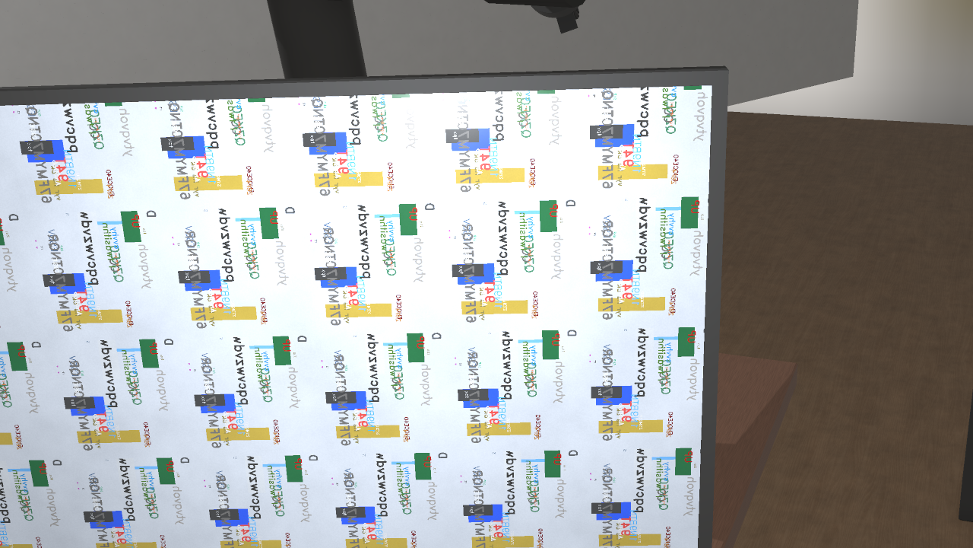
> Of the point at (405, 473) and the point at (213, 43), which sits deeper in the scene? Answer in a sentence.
In this photo, of the point at (405, 473) and the point at (213, 43), the more distant one is the point at (213, 43).
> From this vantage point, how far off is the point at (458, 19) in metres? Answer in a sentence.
Looking through the camera, the point at (458, 19) is about 4.742 metres away.
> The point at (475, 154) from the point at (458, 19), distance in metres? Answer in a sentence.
From the point at (475, 154) to the point at (458, 19) it is 4.150 metres.
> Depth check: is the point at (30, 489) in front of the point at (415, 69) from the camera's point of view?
Yes.
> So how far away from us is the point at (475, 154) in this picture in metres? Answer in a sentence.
By my estimate, the point at (475, 154) is 0.694 metres from the camera.
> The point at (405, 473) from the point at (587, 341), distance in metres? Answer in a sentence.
The estimated distance from the point at (587, 341) to the point at (405, 473) is 0.143 metres.
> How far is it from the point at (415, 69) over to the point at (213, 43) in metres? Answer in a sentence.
The 3D distance between the point at (415, 69) and the point at (213, 43) comes to 0.830 metres.
